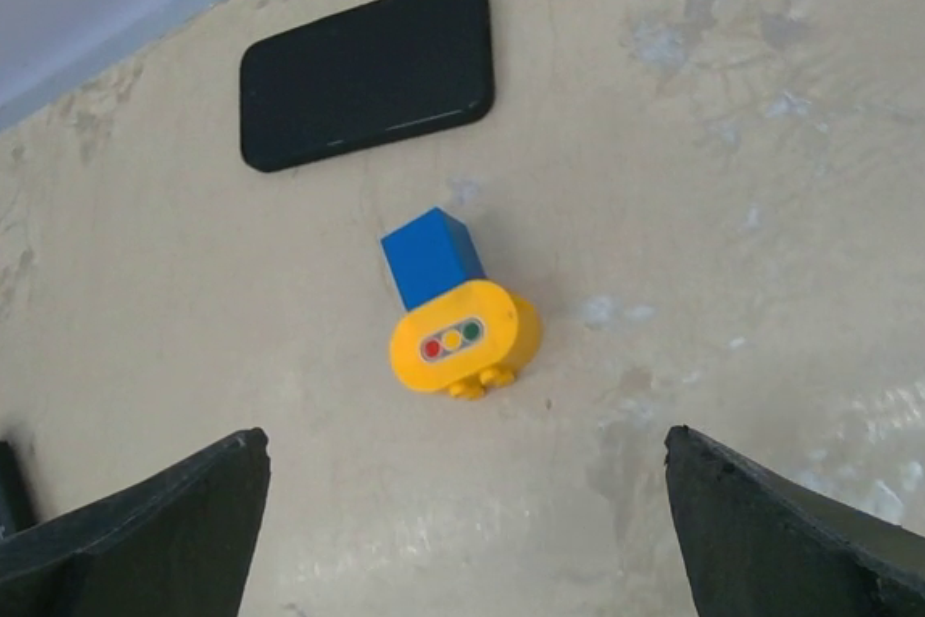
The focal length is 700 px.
What is the depth gap between the gripper fingertips and the phone, along the approach direction only in centimeters? Format: JSON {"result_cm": 27.1}
left or right of the gripper, the phone? Format: JSON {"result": "left"}
